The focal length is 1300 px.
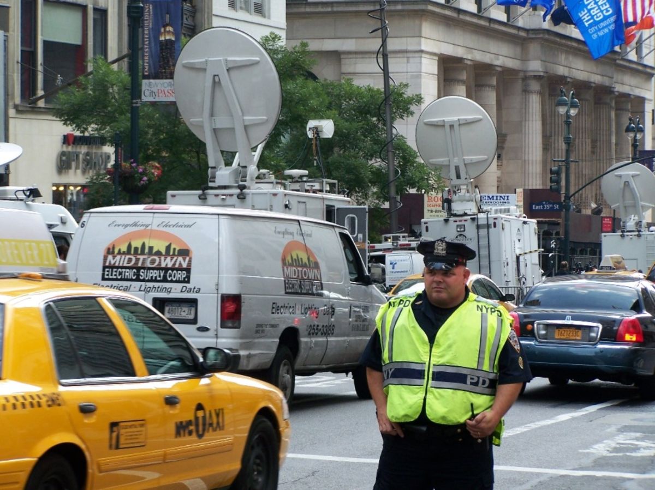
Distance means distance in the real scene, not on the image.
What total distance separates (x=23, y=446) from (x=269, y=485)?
2.94m

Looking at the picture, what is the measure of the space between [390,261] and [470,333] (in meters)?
23.8

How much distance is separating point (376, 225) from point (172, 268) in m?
28.6

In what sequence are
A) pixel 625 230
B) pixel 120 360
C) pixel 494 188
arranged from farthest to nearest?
1. pixel 494 188
2. pixel 625 230
3. pixel 120 360

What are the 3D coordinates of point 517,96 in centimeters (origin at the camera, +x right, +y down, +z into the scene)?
(994, -779, 6806)

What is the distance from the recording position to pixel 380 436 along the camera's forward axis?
40.9ft

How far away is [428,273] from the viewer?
5.70 metres

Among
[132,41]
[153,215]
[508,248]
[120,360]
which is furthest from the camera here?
[508,248]

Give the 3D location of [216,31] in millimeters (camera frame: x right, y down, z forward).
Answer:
(-1615, -3103, 18938)

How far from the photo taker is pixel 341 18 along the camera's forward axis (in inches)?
2275

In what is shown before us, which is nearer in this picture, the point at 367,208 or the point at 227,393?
the point at 227,393

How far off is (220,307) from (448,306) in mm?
7100

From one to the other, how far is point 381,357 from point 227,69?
540 inches

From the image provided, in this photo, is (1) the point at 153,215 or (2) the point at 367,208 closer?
(1) the point at 153,215

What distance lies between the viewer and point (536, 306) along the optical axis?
16266 mm

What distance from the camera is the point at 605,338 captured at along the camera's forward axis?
15320 millimetres

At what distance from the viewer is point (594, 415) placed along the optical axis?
1445cm

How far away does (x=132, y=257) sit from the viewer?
12.8 metres

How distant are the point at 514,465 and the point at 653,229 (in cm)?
3345

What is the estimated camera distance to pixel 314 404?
1541 centimetres

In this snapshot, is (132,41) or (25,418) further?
(132,41)

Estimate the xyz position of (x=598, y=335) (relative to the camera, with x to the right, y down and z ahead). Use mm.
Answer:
(3191, 1067, 15336)

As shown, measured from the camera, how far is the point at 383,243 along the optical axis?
31422mm
